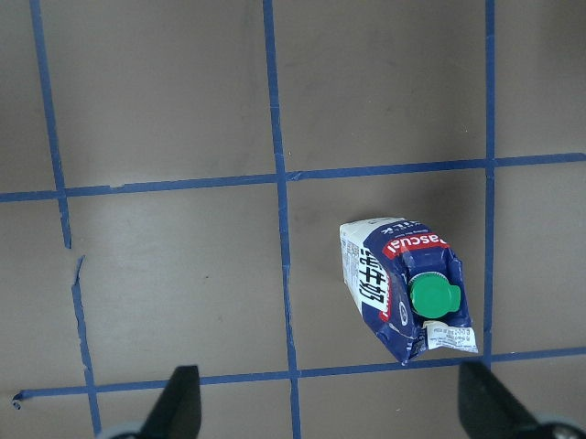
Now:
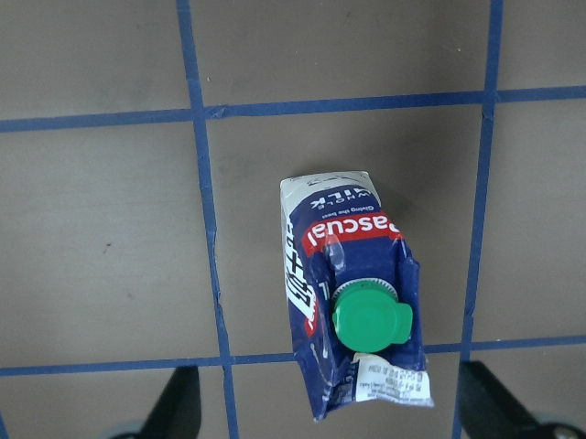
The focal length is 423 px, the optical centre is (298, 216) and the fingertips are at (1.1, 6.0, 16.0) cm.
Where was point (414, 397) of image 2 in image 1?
[465, 344]
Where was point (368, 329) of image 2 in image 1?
[433, 302]
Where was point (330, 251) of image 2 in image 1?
[404, 256]
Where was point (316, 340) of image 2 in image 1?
[393, 320]
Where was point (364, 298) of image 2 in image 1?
[429, 283]
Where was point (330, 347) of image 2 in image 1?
[410, 314]
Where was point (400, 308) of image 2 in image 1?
[452, 288]
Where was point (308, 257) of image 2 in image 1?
[390, 259]
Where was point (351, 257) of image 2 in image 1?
[418, 259]
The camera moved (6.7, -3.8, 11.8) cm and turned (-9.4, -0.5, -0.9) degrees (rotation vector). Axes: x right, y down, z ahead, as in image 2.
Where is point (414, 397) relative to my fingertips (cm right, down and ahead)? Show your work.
Same point in image 1: (465, 344)
Lens distortion: small
Without the rotation = (465, 344) rotated by (9.4, 0.5, 0.9) degrees = (462, 274)
Shift in y = 274 − 397 = -123 px
Pixels from centre = 274 − 216 = 58 px
Depth = (focal length × move down − pixels from centre × move ahead) / shift = (423 × (-3.8) − 58 × 11.8) / (-123) = (-1607.4 − 684.4) / (-123) = -2291.8 / (-123) = 18.6 cm
Right of the camera = (x − centre x) × depth / focal length = (414 − 298) × 18.6 / 423 = 5.1 cm
Down from the camera = (y − centre y) × depth / focal length = (397 − 216) × 18.6 / 423 = 8.0 cm
From the fingertips = (right, down, depth) − fingertips = (5.1, 8.0, 18.6) − (1.1, 6.0, 16.0) = (4.0, 2.0, 2.6) cm
Would closing now pinch that exact spot? no
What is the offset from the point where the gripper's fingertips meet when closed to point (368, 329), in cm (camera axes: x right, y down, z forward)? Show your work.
Same point in image 1: (433, 302)
Lens distortion: small
Without the rotation = (433, 302) rotated by (9.4, 0.5, 0.9) degrees = (434, 234)
Shift in y = 234 − 329 = -95 px
Pixels from centre = 234 − 216 = 18 px
Depth = (focal length × move down − pixels from centre × move ahead) / shift = (423 × (-3.8) − 18 × 11.8) / (-95) = (-1607.4 − 212.4) / (-95) = -1819.8 / (-95) = 19.2 cm
Right of the camera = (x − centre x) × depth / focal length = (368 − 298) × 19.2 / 423 = 3.2 cm
Down from the camera = (y − centre y) × depth / focal length = (329 − 216) × 19.2 / 423 = 5.1 cm
From the fingertips = (right, down, depth) − fingertips = (3.2, 5.1, 19.2) − (1.1, 6.0, 16.0) = (2.1, -0.9, 3.2) cm
Would closing now pinch that exact spot? no
